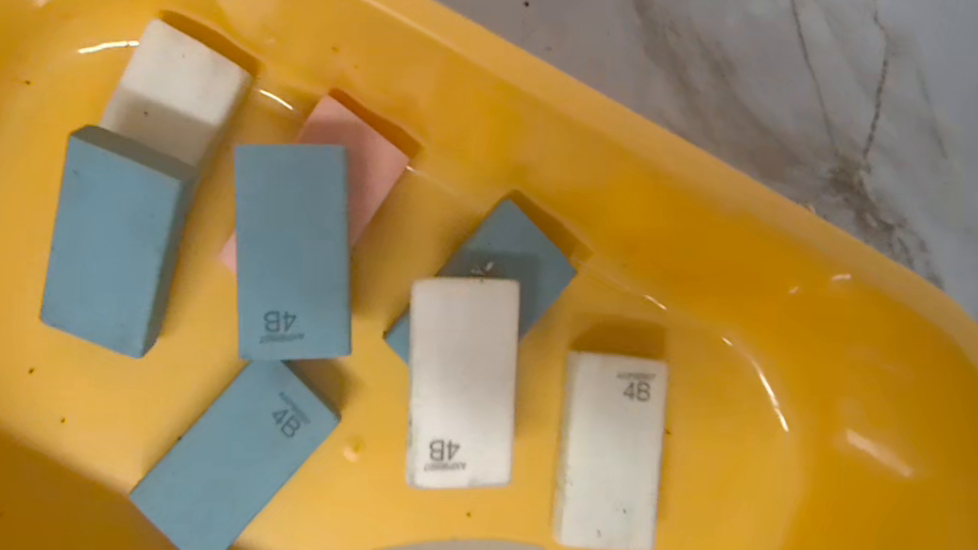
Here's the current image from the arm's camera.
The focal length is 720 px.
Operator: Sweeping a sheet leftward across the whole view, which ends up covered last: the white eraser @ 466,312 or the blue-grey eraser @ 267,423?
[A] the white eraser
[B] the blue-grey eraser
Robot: B
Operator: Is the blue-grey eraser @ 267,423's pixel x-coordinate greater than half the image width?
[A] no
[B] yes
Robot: A
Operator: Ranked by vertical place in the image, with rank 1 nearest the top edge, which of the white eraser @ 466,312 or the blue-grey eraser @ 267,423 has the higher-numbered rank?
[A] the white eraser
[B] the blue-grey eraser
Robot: B
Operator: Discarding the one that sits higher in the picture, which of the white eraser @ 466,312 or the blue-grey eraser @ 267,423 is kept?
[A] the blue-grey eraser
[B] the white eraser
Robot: A
